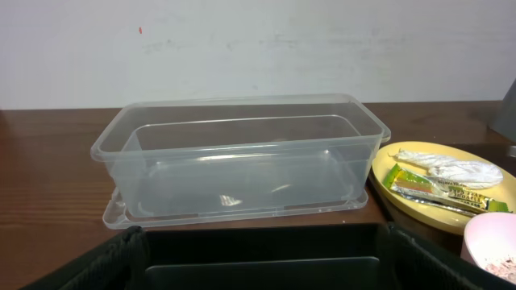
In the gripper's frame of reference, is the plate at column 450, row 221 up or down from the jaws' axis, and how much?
Down 144 millimeters.
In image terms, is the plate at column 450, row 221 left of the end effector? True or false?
False.
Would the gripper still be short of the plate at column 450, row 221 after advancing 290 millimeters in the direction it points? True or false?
False.
